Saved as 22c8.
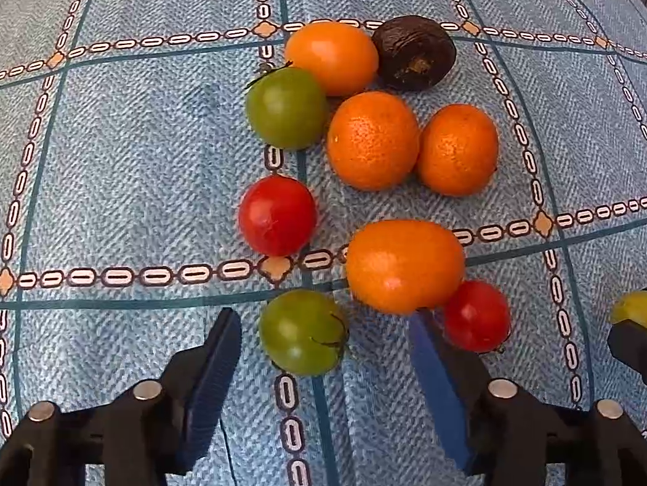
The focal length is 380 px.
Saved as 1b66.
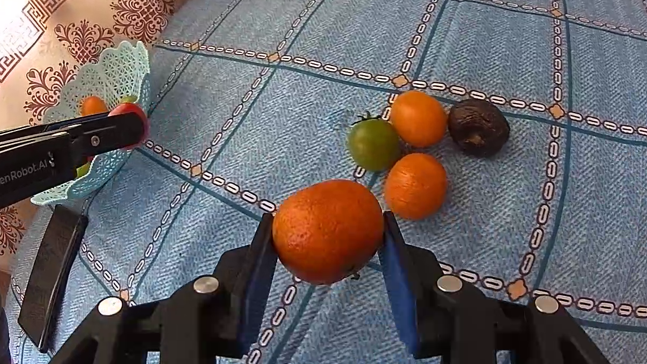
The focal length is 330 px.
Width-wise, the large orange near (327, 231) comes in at 3.6 cm.
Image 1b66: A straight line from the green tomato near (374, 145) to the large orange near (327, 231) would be 11.4 cm long.
